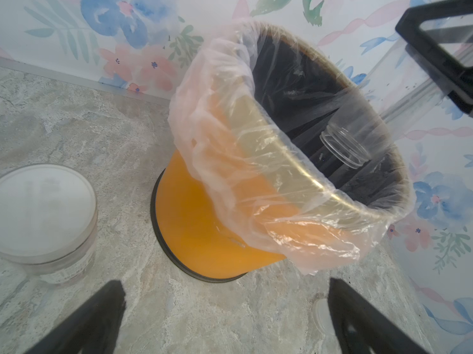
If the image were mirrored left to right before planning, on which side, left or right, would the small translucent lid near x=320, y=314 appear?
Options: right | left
left
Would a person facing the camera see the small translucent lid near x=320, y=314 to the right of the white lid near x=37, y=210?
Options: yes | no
no
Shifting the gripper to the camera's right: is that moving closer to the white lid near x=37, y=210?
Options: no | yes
no
